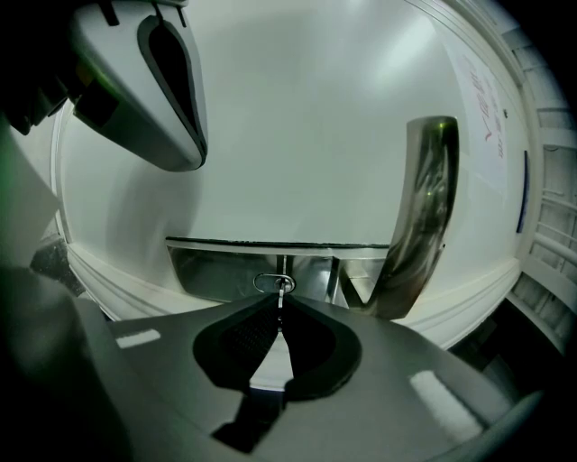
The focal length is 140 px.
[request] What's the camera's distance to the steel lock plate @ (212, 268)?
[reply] roughly 12.6 cm
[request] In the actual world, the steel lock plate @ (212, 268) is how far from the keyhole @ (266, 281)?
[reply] roughly 5.7 cm
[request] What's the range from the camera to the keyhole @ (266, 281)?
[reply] roughly 12.7 cm
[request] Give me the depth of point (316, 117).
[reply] roughly 9.3 cm
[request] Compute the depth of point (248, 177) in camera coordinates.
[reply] roughly 11.0 cm
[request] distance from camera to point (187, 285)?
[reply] roughly 13.7 cm
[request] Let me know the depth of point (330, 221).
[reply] roughly 12.0 cm
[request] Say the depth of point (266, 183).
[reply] roughly 11.1 cm
